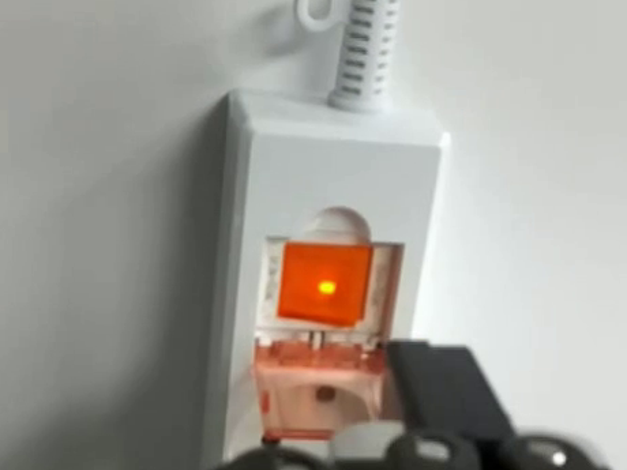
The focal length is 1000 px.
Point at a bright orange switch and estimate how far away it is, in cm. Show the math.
Pixel: (323, 282)
Edges: (280, 278), (367, 287)
Size in pixels = √((367 − 280)² + (287 − 278)²) = 87 px
Actual size ≈ 2.1 cm
Depth = focal length × actual size / size in pixels = 1000 × 2.1 / 87 = 24.1 cm
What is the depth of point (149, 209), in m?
0.264
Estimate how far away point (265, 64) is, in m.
0.251
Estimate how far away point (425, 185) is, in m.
0.226
